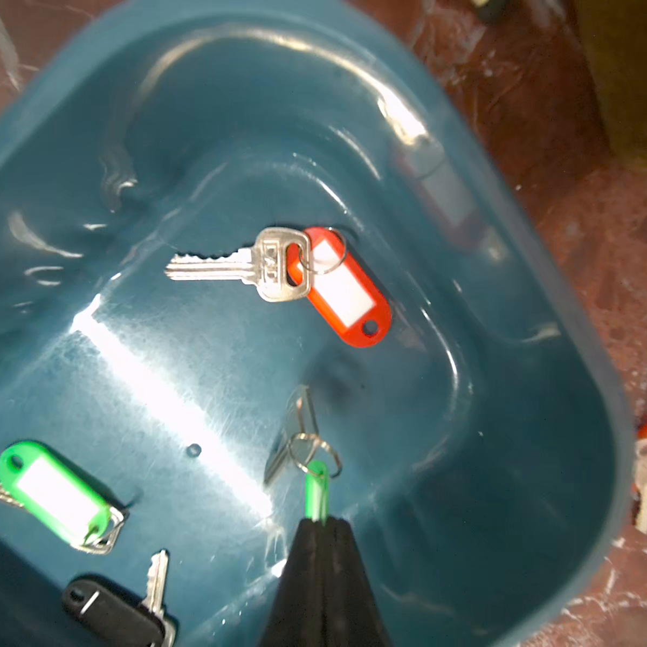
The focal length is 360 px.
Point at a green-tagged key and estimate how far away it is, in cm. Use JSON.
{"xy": [39, 486], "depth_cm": 14.4}
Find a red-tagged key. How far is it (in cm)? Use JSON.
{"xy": [345, 295], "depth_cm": 13.6}
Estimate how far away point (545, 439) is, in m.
0.112
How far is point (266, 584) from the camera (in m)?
0.164
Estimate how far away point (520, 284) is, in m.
0.082
